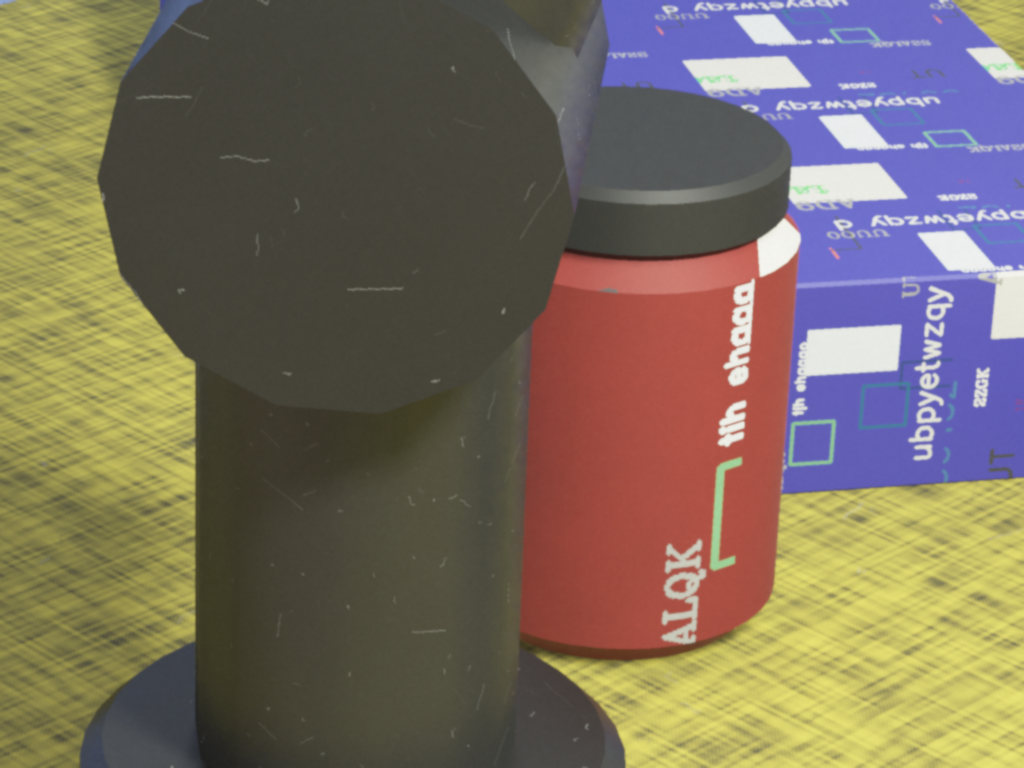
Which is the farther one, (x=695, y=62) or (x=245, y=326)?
(x=695, y=62)

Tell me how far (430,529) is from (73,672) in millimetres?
158

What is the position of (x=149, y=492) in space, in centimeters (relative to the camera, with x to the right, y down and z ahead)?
(-8.2, 2.5, 82.5)

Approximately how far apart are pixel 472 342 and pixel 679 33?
0.398 m

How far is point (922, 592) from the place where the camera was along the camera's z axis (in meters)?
0.795

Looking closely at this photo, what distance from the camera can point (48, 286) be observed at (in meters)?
0.931

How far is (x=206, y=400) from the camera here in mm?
620

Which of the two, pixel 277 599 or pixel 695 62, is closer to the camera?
pixel 277 599

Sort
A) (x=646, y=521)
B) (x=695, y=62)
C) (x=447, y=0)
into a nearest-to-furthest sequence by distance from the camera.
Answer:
1. (x=447, y=0)
2. (x=646, y=521)
3. (x=695, y=62)

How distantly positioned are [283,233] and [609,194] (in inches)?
5.94

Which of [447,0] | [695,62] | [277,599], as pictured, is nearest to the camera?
[447,0]

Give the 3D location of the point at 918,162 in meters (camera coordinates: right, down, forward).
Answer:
(0.099, -0.054, 0.886)

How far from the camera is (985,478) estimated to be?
0.845 m

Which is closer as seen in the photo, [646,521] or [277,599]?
[277,599]

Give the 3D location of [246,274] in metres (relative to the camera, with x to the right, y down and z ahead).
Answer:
(-0.042, -0.017, 0.581)

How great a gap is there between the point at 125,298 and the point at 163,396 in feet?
0.197

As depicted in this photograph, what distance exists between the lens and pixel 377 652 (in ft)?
2.038

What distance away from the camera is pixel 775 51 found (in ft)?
3.139

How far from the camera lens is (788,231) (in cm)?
74.7

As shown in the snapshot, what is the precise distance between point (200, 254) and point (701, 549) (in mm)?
198

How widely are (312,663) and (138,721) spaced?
5.3cm

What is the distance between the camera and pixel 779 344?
2.446ft

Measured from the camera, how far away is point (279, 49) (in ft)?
1.852
